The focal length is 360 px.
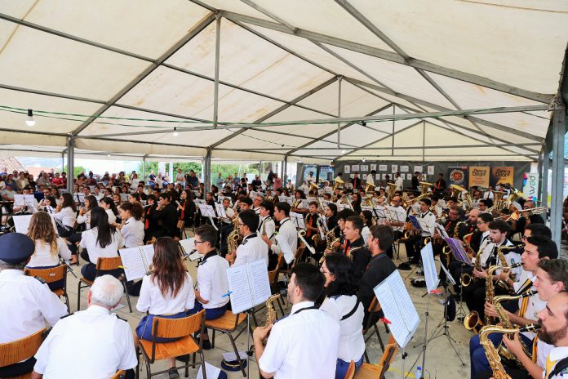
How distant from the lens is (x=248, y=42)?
27.4 feet

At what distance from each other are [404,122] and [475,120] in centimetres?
844

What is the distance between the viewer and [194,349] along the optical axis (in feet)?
10.4

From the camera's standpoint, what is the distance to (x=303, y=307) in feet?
7.40

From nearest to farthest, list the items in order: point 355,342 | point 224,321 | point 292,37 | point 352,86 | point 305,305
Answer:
point 305,305
point 355,342
point 224,321
point 292,37
point 352,86

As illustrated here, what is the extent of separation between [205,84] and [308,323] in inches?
341

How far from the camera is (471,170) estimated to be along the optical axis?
1967 cm

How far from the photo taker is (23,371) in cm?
267

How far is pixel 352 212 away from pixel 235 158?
12.0m

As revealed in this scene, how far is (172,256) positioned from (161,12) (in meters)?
5.56

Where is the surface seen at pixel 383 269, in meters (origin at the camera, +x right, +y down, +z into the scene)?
(1.04, 0.83, 3.76)

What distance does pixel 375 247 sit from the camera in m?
4.00

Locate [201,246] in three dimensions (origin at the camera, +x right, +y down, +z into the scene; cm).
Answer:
(-88, 61, 387)

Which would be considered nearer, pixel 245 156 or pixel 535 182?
pixel 535 182

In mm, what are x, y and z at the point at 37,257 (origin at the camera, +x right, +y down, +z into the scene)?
(-3008, 833, 4426)

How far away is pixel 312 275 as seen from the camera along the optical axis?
234 cm

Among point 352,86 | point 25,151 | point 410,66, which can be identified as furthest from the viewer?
point 25,151

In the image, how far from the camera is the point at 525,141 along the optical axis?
14.1 meters

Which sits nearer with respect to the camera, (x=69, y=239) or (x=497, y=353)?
(x=497, y=353)

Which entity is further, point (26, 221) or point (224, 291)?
point (26, 221)

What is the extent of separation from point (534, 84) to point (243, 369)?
198 inches

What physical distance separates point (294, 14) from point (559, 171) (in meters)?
4.41

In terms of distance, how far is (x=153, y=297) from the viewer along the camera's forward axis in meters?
3.36
